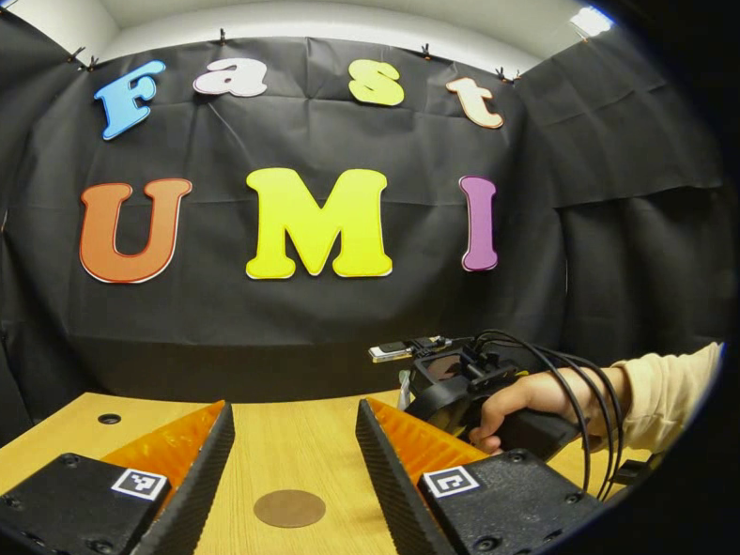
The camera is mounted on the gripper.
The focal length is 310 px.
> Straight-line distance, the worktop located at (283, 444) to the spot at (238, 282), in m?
0.399 m.
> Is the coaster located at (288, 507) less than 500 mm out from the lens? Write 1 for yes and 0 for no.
1
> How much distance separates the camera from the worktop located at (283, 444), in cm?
44.0 cm.
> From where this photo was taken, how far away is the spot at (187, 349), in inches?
21.5 in.
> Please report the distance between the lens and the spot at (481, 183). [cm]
85.6 cm.
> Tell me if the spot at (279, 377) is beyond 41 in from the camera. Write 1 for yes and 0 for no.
0
